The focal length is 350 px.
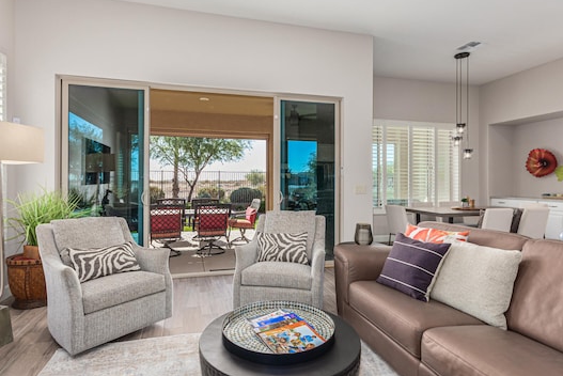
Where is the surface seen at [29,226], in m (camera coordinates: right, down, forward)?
(-2.30, 0.35, 3.10)

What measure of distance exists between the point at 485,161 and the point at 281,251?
5.70 meters

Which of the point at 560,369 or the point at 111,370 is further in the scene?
the point at 111,370

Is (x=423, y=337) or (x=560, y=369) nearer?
(x=560, y=369)

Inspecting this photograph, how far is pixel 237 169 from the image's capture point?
410 inches

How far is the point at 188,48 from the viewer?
4010mm

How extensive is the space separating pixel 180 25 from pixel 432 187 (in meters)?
5.27

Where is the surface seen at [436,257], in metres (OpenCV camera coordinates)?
(0.97, 0.44, 2.20)

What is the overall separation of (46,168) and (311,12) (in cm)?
344

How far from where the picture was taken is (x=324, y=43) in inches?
178

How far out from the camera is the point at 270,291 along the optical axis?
282 cm

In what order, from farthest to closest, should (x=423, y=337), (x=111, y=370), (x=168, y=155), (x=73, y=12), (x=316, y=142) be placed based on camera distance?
(x=168, y=155)
(x=316, y=142)
(x=73, y=12)
(x=111, y=370)
(x=423, y=337)

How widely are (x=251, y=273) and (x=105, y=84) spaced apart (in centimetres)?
275

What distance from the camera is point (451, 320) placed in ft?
6.23

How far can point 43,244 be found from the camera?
2481 mm

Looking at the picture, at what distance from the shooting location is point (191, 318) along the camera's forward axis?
2953 mm

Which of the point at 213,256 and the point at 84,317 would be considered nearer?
the point at 84,317

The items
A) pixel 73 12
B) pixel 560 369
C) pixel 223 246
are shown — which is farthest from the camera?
pixel 223 246

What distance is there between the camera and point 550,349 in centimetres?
162

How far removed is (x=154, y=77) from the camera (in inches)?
154

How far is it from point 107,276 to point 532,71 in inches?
281

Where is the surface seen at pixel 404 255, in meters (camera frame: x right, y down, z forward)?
(0.83, 0.46, 2.36)

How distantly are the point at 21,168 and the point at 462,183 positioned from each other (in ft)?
23.3
